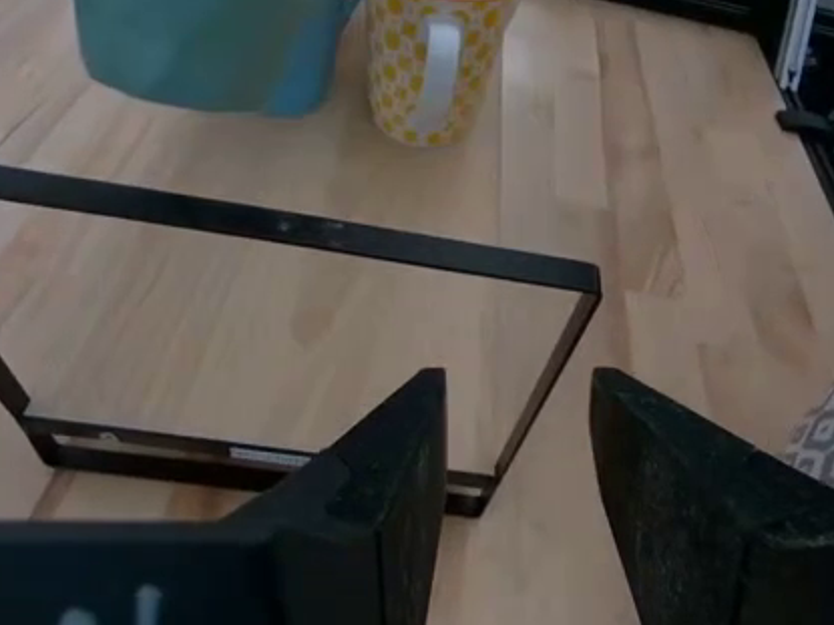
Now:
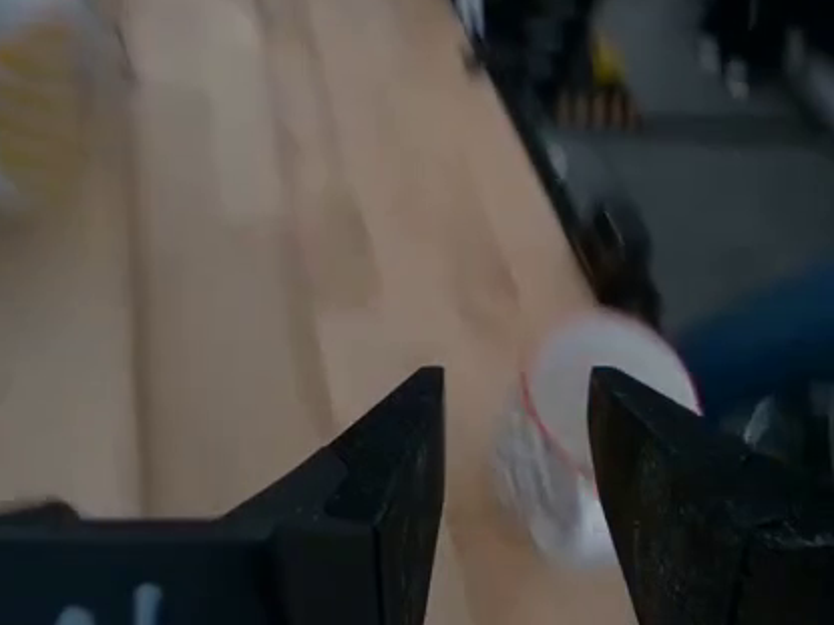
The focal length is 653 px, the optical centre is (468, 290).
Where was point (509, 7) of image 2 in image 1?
[817, 88]
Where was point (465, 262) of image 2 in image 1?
[765, 287]
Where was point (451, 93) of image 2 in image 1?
[762, 145]
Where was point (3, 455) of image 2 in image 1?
[404, 308]
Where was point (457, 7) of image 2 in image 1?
[773, 76]
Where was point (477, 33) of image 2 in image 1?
[791, 92]
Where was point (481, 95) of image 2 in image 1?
[792, 150]
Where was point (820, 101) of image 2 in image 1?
out of view
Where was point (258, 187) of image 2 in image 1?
[588, 182]
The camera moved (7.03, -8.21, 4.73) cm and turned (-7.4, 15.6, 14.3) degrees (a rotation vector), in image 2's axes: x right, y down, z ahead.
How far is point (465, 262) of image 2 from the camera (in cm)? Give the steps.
In image 1: (765, 287)
Lens distortion: small
Corrected for the turn = (765, 287) rotated by (7.4, -15.6, -14.3) degrees = (555, 158)
Parallax in y = 158 - 262 = -104 px
Pixels from centre = 158 - 290 = -132 px
Depth = (focal length · move down - pixels from centre · move ahead) / parallax = (653 · (-8.21) - (-132) · 4.73) / (-104) = (-5361.13 - (-624.36)) / (-104) = -4736.77 / (-104) = 45.5 cm
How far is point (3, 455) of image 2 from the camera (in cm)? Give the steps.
In image 1: (404, 308)
Lens distortion: small
Corrected for the turn = (404, 308) rotated by (7.4, -15.6, -14.3) degrees = (212, 262)
Parallax in x = 212 - 3 = 209 px
Pixels from centre = 212 - 468 = -256 px
Depth = (focal length · move right - pixels from centre · move ahead) / parallax = (653 · 7.03 - (-256) · 4.73) / 209 = (4590.59 - (-1210.88)) / 209 = 5801.47 / 209 = 27.8 cm
